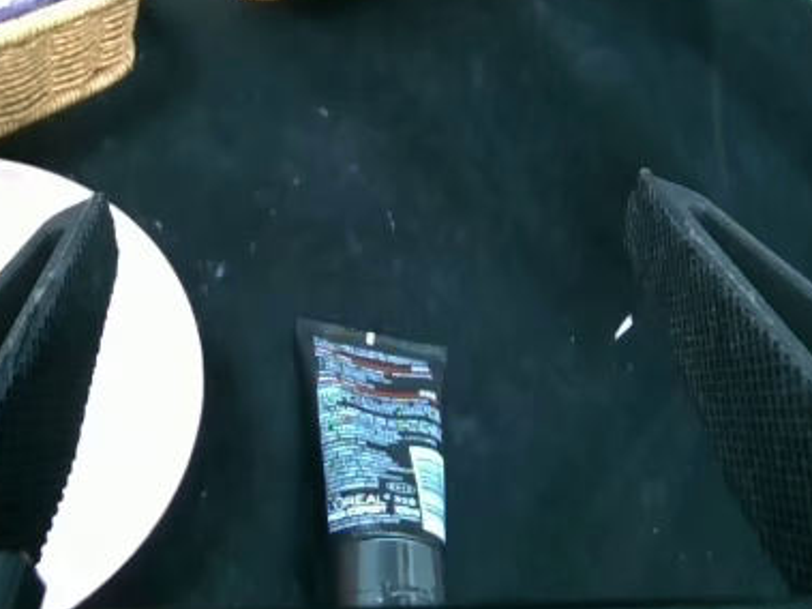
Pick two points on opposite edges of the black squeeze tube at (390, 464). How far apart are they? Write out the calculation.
Physical span ≈ 5.0 cm
Endpoints: (322, 464), (442, 464)
Span in the image = 442 − 322 = 120 px
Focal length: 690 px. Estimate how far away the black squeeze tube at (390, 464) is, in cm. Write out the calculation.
Depth = focal length × physical span / span in the image = 690 × 5.0 / 120 = 28.8 cm
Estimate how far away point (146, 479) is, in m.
0.226
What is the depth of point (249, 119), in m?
0.364
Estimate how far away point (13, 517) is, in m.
0.080
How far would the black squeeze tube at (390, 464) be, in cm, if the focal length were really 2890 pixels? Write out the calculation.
Depth = focal length × physical span / span in the image = 2890 × 5.0 / 120 = 120.4 cm
